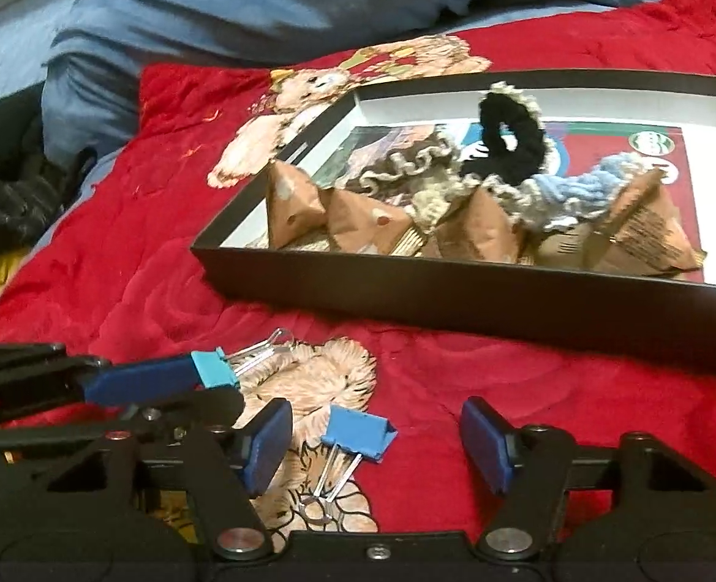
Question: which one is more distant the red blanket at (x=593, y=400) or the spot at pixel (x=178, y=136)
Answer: The spot at pixel (x=178, y=136) is further away.

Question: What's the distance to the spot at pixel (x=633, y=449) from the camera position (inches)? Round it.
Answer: About 3 inches from the camera.

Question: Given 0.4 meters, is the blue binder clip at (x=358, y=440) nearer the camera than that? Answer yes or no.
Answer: yes

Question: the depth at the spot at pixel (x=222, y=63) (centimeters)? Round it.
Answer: Close to 64 centimeters.

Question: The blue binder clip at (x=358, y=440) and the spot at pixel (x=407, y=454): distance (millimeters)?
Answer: Around 19 millimeters.

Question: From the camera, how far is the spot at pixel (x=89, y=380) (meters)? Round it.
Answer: Somewhere near 0.16 meters.

